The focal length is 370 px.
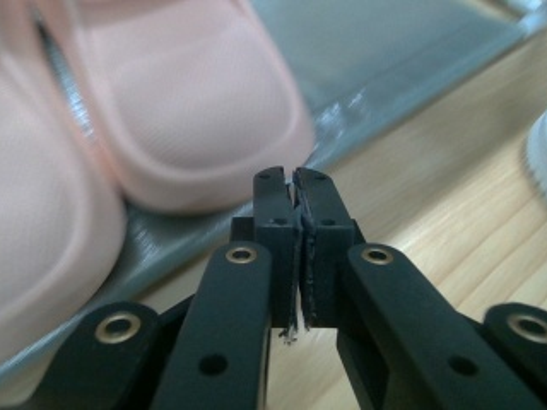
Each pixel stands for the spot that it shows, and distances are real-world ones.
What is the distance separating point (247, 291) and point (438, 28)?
228mm

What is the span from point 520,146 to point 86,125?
213 mm

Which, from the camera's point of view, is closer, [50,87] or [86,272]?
[86,272]

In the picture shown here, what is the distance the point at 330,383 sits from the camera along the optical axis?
12.9 centimetres

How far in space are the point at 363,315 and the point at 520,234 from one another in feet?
0.443

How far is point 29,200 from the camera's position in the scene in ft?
0.394

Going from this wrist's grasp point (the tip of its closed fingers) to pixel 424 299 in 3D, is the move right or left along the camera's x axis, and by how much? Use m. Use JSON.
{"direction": "right", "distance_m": 0.022}

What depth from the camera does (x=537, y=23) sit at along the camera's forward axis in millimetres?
226

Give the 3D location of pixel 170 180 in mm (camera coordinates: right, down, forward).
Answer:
(-37, -9, 130)

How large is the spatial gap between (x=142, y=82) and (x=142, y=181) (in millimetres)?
45

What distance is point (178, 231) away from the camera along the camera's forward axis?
0.481ft

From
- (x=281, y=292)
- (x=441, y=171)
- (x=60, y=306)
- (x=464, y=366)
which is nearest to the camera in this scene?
(x=464, y=366)

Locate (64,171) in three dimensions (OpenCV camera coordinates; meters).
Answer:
(-0.073, -0.012, 0.127)

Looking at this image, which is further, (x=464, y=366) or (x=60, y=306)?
(x=60, y=306)

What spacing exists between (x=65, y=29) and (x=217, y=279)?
156 millimetres

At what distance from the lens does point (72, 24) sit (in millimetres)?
162

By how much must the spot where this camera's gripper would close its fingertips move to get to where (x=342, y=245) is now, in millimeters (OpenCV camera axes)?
(13, 13, -27)

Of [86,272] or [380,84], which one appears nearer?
[86,272]

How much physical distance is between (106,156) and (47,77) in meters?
0.050

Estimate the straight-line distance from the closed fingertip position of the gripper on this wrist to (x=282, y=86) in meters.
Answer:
0.065

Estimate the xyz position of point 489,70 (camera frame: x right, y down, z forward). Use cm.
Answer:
(12.4, -7.7, 21.4)

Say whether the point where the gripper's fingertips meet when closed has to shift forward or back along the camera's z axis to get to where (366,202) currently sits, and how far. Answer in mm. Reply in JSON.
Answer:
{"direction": "forward", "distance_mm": 58}

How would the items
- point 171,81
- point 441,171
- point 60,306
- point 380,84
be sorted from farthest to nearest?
point 380,84
point 441,171
point 171,81
point 60,306

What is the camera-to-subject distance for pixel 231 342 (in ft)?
0.169

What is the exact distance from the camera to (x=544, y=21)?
228mm

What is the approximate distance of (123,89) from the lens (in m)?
0.147

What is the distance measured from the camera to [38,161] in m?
0.128
